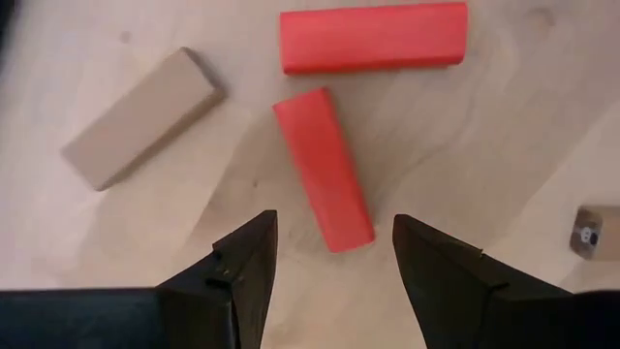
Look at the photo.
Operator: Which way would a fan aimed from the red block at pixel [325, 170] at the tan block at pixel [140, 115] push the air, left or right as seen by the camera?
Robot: left
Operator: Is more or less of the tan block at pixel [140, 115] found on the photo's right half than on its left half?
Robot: less
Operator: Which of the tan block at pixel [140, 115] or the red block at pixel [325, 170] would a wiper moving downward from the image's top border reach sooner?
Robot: the tan block
